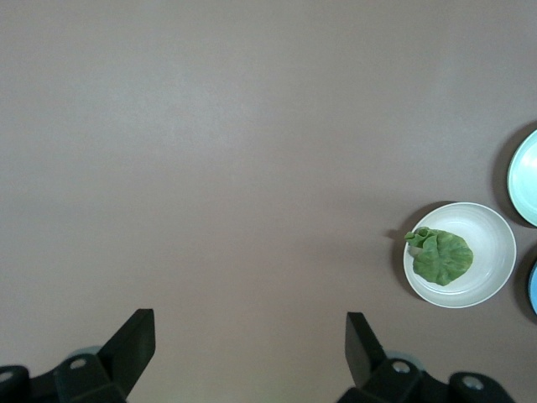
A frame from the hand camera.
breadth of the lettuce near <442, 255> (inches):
4.0
